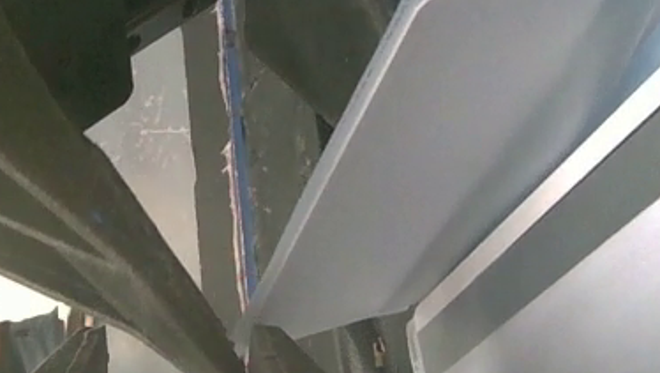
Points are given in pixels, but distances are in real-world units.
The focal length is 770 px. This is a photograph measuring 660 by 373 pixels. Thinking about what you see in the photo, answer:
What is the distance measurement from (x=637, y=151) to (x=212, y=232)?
237 millimetres

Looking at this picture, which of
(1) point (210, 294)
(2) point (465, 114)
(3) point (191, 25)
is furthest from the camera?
(3) point (191, 25)

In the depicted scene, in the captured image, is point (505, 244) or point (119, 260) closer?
point (119, 260)

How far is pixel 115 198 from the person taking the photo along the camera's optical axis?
129mm

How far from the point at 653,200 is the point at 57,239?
0.102 metres

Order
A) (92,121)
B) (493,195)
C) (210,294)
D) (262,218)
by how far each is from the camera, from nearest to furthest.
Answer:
1. (493,195)
2. (92,121)
3. (262,218)
4. (210,294)

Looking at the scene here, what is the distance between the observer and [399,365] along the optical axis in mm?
217

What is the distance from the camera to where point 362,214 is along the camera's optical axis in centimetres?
13.9

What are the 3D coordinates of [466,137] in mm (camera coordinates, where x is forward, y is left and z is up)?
(135, -22, 8)

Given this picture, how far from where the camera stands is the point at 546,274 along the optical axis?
148mm

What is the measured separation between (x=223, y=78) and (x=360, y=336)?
0.464 feet

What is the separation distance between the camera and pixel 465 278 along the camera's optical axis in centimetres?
16.7

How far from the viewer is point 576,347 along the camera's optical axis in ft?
0.464

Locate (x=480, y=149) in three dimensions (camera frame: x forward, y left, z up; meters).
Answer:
(0.139, -0.025, 0.006)

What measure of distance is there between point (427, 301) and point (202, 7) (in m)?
0.095

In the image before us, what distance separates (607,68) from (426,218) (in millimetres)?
39

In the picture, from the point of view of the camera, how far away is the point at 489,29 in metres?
0.117

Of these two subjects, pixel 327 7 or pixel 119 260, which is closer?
pixel 119 260

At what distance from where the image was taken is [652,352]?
5.06 inches

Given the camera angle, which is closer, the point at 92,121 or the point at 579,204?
the point at 579,204

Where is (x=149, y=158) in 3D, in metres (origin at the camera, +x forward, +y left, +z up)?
(0.446, 0.107, 0.017)

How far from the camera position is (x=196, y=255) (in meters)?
0.366

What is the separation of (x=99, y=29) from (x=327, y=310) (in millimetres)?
80
